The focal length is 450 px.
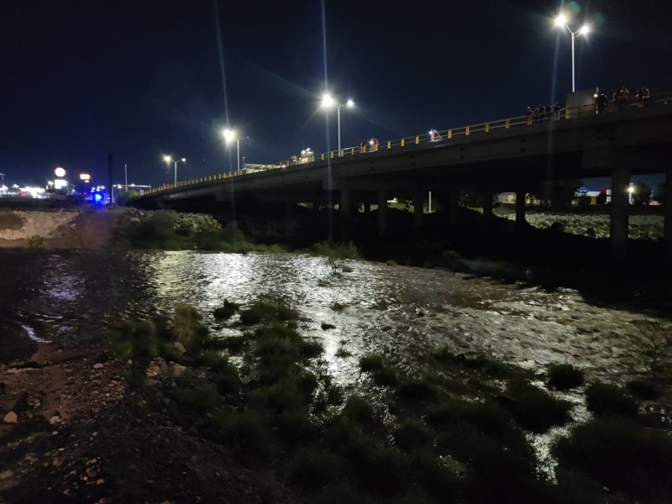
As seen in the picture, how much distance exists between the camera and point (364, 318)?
47.6 feet

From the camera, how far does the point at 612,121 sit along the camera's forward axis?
26859 millimetres

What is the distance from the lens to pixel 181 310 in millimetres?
13031

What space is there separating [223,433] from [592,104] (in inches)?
1144

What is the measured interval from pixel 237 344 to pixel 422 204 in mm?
43644

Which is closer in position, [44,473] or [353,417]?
[44,473]

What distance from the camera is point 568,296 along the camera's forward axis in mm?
20734

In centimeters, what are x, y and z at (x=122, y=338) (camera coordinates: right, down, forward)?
(-456, 185, 970)

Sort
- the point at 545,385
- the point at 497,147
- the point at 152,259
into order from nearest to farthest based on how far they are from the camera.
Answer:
the point at 545,385 < the point at 152,259 < the point at 497,147

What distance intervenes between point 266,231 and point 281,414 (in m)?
47.2

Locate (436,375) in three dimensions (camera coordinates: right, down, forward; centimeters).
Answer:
(214, 264, 970)

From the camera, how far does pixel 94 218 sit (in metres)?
39.2

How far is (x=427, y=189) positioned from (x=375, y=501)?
49410mm

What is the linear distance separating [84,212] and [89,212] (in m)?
0.58

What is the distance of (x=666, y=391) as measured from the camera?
950cm

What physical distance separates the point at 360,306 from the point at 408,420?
8981 mm

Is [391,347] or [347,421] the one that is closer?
[347,421]

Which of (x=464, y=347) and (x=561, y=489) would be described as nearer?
(x=561, y=489)

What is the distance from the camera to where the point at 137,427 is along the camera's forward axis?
603cm

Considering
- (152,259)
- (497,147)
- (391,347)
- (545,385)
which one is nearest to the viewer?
(545,385)

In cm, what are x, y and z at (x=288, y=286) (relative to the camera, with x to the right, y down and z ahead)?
(-210, 150, 2012)

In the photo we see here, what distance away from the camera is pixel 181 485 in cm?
496

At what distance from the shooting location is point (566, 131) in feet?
95.3
